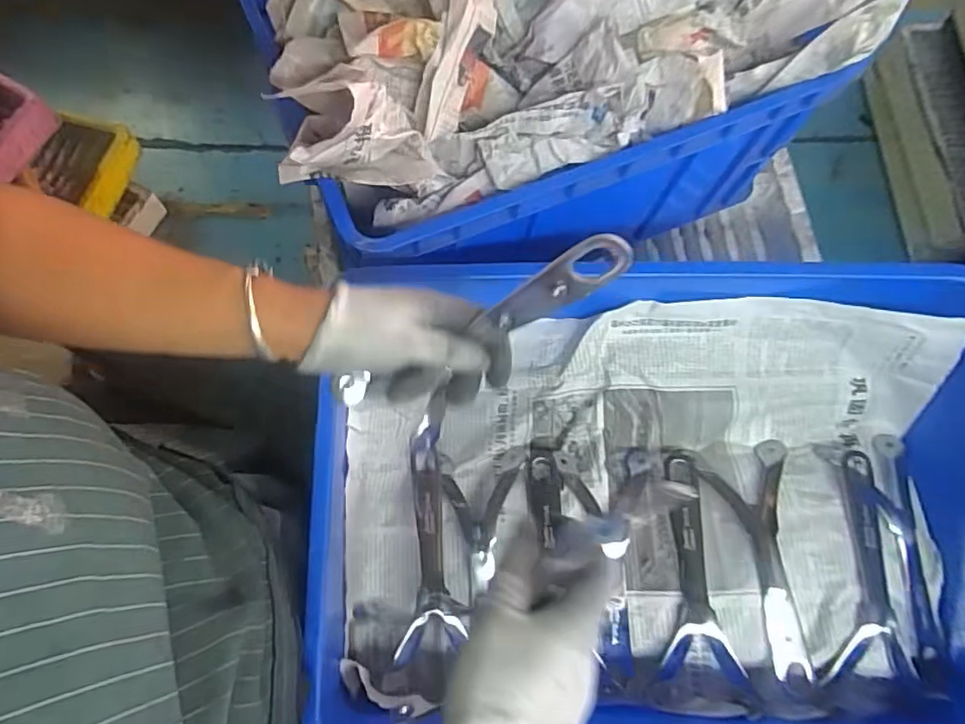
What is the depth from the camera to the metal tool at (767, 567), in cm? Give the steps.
Edges: (715, 471), (795, 692)
Real size across the view ≈ 19.4 cm
Apparent size = √((795 - 715)² + (692 - 471)²) = 235 px
Focal length ≈ 590 px
Depth = focal length · real size / apparent size = 590 · 19.4 / 235 = 48.7 cm
